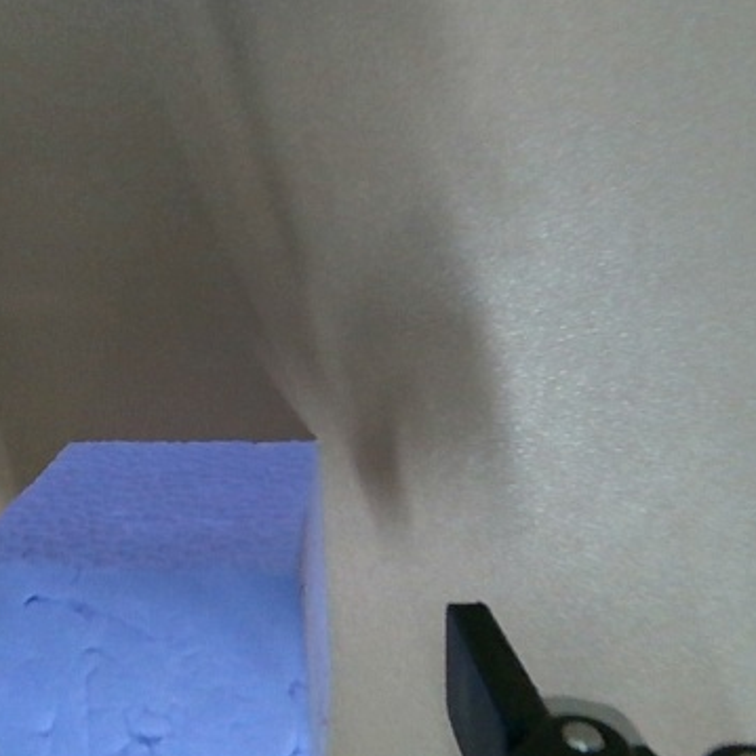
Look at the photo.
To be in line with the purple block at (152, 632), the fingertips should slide 0.7 cm to the left.
